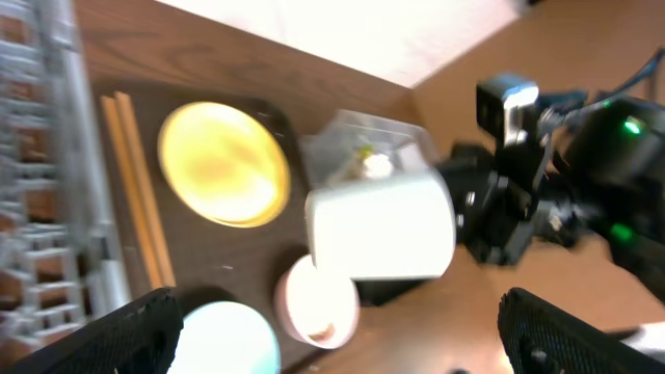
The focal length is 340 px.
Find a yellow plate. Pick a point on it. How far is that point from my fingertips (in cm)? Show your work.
Where the fingertips would meet: pixel (331, 306), depth ≈ 9.5 cm
Yellow plate: pixel (222, 160), depth ≈ 47.0 cm
Forward = object depth − fingertip depth = 47.0 − 9.5 = 37.5 cm
Right of the fingertips ≈ -15.6 cm
Down from the fingertips ≈ -7.1 cm
Straight-line distance = √(forward² + right² + down²) = √(37.5² + (-15.6)² + (-7.1)²) = 41.2 cm
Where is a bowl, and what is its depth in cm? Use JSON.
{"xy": [317, 304], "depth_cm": 48.9}
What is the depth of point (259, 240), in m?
0.466
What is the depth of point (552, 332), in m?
0.072
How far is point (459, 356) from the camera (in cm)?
70.9
